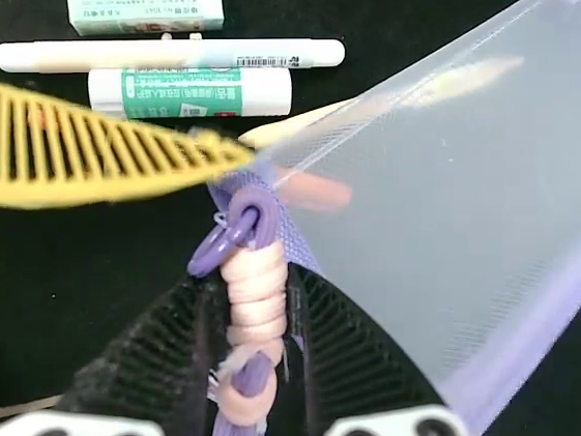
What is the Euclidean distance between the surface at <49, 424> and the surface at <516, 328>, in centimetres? 18.6
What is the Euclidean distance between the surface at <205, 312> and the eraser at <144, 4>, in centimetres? 15.9
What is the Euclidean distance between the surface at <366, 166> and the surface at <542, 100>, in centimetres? 7.7
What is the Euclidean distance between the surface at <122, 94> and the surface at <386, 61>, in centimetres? 12.2
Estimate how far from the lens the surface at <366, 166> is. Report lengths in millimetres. 175
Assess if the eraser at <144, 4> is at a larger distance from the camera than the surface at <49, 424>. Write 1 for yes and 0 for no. 1
